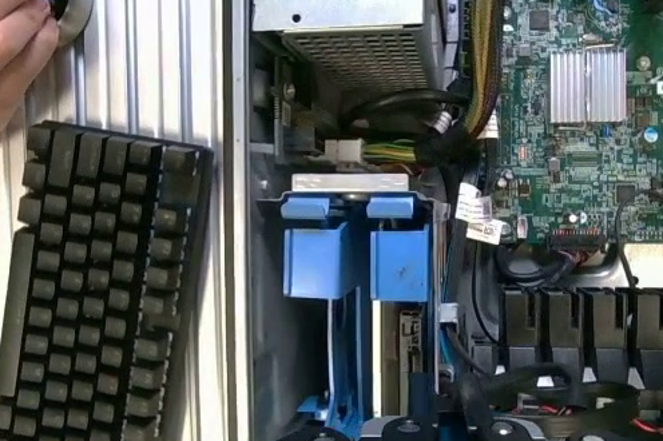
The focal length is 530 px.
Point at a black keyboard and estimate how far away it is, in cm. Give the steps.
Position in the image: (106, 259)
Edge pixels: (4, 327), (181, 351)
Apparent size = √((181 - 4)² + (351 - 327)²) = 179 px
Actual size ≈ 12.4 cm
Depth = focal length × actual size / apparent size = 530 × 12.4 / 179 = 36.7 cm
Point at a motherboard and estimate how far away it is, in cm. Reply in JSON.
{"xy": [650, 79], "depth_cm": 31.6}
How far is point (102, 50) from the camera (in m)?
0.381
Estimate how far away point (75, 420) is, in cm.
35.5
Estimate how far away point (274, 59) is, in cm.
21.3
